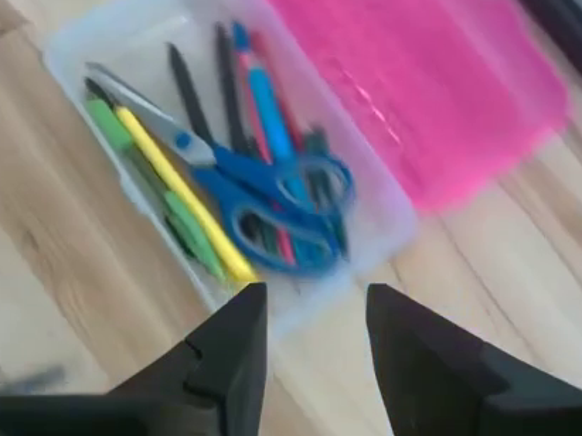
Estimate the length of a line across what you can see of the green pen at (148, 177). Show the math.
Real size ≈ 13.5 cm
Edge pixels: (92, 98), (222, 280)
Size in pixels = √((222 − 92)² + (280 − 98)²) = 224 px
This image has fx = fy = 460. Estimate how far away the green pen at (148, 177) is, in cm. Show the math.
Distance from the camera = focal length × real size / size in pixels = 460 × 13.5 / 224 = 27.7 cm
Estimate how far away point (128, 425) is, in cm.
3.6
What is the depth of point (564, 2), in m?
0.344
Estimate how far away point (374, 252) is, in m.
0.279
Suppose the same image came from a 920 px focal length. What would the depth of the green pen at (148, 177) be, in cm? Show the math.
Distance from the camera = focal length × real size / size in pixels = 920 × 13.5 / 224 = 55.4 cm
